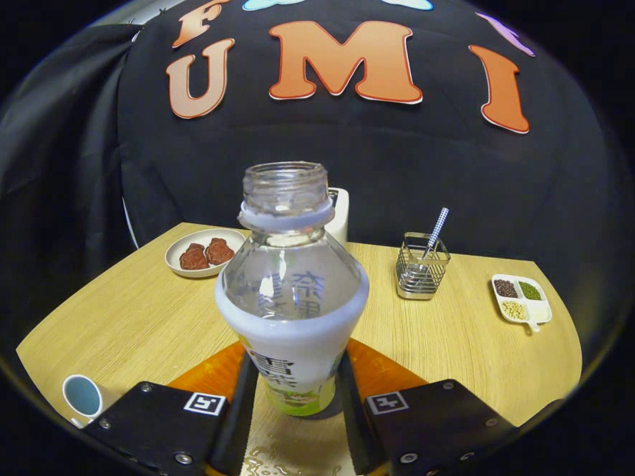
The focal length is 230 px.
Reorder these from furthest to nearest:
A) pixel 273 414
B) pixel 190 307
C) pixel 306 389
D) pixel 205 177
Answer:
pixel 205 177
pixel 190 307
pixel 273 414
pixel 306 389

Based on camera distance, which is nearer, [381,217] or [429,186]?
[429,186]

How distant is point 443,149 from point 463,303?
0.357 m

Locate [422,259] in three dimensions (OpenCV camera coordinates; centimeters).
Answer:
(16.4, 3.7, 33.9)

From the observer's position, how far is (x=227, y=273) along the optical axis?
0.289ft

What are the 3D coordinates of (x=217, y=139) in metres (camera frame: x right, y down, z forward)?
(-0.278, -0.323, 0.569)

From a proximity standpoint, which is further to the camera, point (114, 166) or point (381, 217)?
point (114, 166)

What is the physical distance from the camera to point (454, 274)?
0.433 metres

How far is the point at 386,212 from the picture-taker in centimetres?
53.2

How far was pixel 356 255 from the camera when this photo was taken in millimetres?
516

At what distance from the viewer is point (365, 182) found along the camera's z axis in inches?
20.07

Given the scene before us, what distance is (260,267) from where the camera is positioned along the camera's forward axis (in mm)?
80

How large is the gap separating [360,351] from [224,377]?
77 mm

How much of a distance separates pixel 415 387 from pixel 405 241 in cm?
35.0

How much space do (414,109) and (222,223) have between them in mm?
670

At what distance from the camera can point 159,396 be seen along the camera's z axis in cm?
5.4

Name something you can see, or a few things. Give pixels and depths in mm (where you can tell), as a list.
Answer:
- bottle (291, 291): 77 mm
- desk (135, 320): 289 mm
- cup (81, 396)
- wire holder (420, 266)

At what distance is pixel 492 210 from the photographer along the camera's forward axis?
44.7cm
